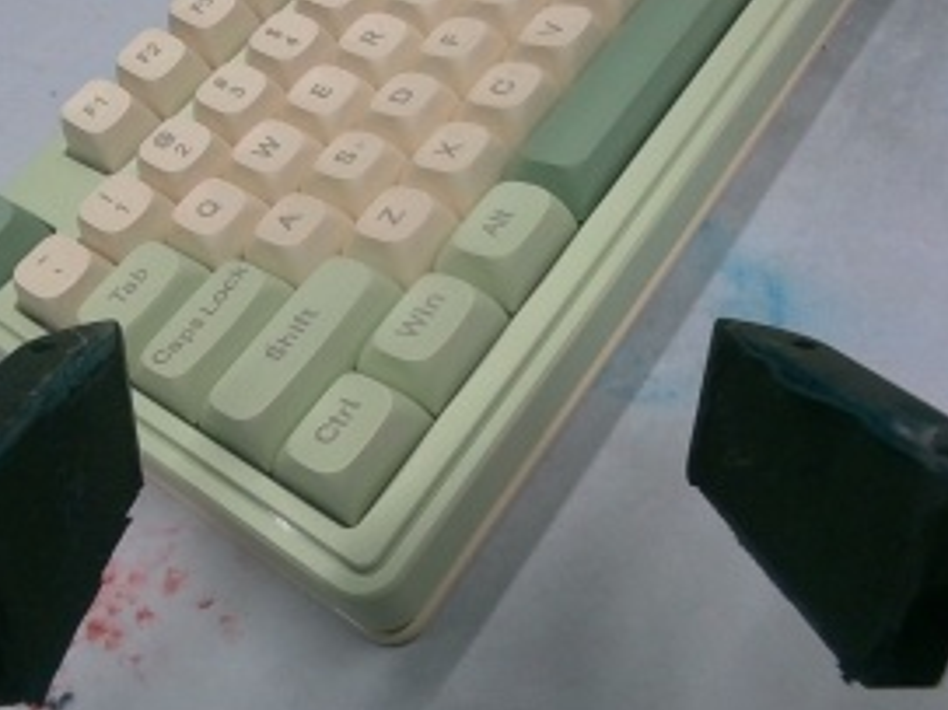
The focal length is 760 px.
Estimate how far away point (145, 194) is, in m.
0.159
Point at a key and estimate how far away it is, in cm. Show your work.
Location: (365, 424)
Edge pixels: (310, 498), (390, 391)
Span in the image = sqrt((390 - 310)^2 + (498 - 391)^2) = 134 px
Real span ≈ 2.1 cm
Depth = focal length * real span / span in the image = 760 * 2.1 / 134 = 11.9 cm
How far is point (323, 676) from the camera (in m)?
0.132
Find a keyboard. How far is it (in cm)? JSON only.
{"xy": [365, 194], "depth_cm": 14.9}
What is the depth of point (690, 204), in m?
0.148
